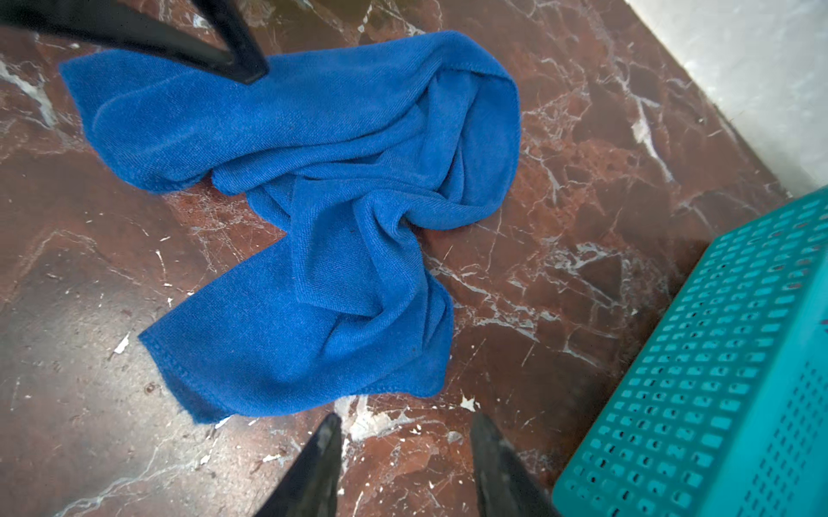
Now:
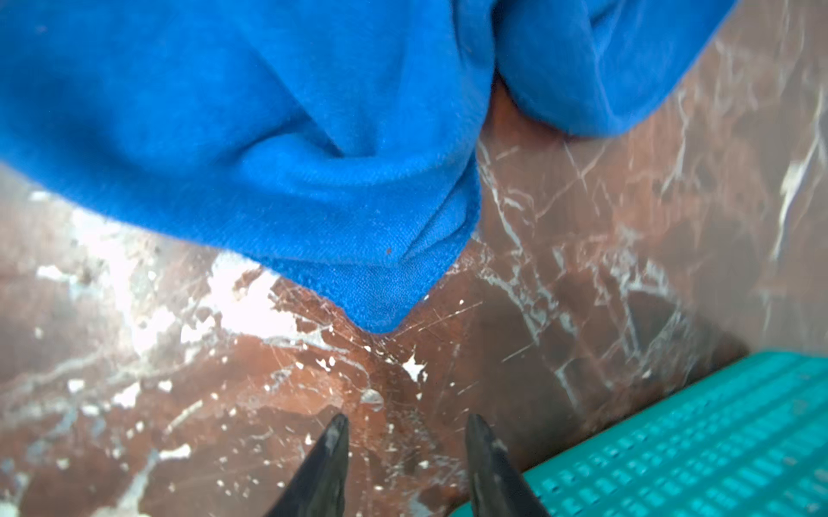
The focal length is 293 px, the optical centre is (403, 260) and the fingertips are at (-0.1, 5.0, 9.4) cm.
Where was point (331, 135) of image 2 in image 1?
[359, 313]
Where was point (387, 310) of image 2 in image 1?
[432, 378]
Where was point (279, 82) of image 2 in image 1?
[326, 309]
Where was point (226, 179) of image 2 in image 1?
[323, 363]
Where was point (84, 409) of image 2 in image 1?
out of view
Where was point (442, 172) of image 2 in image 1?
[417, 296]
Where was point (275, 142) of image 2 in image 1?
[336, 332]
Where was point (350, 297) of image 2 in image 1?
[409, 384]
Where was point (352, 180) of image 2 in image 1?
[379, 329]
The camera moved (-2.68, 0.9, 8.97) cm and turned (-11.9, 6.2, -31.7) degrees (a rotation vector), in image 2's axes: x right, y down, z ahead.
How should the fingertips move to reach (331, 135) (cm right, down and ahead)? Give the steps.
Match in image 1: (359, 313)
Lens distortion: small, but non-square pixels can throw off triangulation
Estimated depth ≈ 10.0 cm
Right of the camera ≈ -2.5 cm
Down from the camera ≈ -4.0 cm
From the fingertips = (right, down, depth) - fingertips = (-2.5, -4.0, 10.0) - (-0.1, 5.0, 9.4) = (-2.4, -9.0, 0.6) cm
Between the fingers? no
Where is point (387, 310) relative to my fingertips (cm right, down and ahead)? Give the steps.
Match in image 1: (432, 378)
Lens distortion: small, but non-square pixels can throw off triangulation
Estimated depth ≈ 12.5 cm
Right of the camera = (x - centre x) · depth / focal length = (387 - 403) · 12.5 / 293 = -0.7 cm
Down from the camera = (y - centre y) · depth / focal length = (310 - 260) · 12.5 / 293 = 2.1 cm
From the fingertips = (right, down, depth) - fingertips = (-0.7, 2.1, 12.5) - (-0.1, 5.0, 9.4) = (-0.6, -2.9, 3.1) cm
Between the fingers? no
